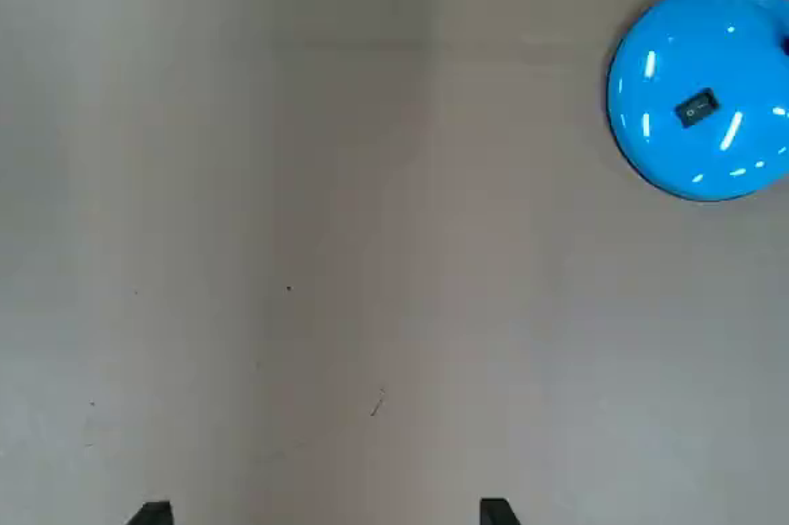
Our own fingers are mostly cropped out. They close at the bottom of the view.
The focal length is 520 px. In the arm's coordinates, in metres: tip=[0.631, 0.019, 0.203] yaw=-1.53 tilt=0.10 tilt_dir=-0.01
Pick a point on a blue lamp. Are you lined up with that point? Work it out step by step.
Blue lamp: pixel (706, 97)
Where the gripper would land: (347, 398)
Gap right in the picture ≈ 0.216 m
Gap up in the picture ≈ 0.183 m
Picture right, in the arm's axes = (cos(yaw), sin(yaw)) = (cos(-1.53), sin(-1.53)) = (0.041, -0.999)
Picture up, in the arm's axes = (-sin(yaw), cos(yaw)) = (0.999, 0.041)
Move = gap right × picture right + gap up × picture up = 0.216 × (0.041, -0.999) + 0.183 × (0.999, 0.041) = (0.192, -0.208) m
Goal = tip + move = (0.631, 0.019) + (0.192, -0.208) = (0.823, -0.189) m
Distance to move = √(0.192² + (-0.208)²) = 0.283 m
Lined up (within 0.02 m)? 0.283 ≥ 0.02, so no
